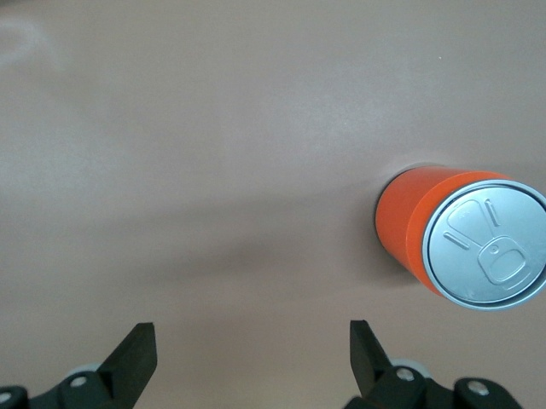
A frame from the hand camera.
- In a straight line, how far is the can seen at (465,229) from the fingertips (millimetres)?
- 340 millimetres.
